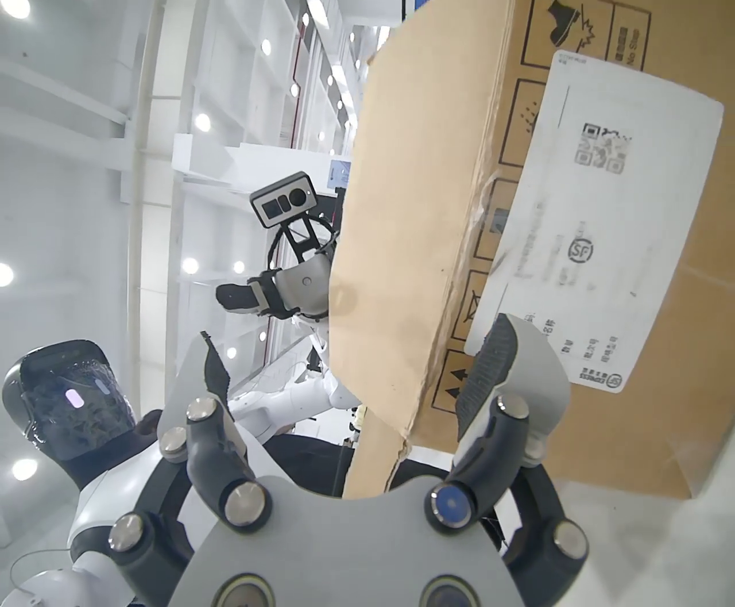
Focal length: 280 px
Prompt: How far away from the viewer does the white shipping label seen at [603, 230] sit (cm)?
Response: 12.1 cm

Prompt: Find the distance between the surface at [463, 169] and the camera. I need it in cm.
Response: 13.1 cm

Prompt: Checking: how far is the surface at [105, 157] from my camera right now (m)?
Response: 3.228 m

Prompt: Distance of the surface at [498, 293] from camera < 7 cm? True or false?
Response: false

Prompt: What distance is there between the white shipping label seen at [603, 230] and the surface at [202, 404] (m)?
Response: 0.173 m

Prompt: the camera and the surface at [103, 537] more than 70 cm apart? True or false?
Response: false

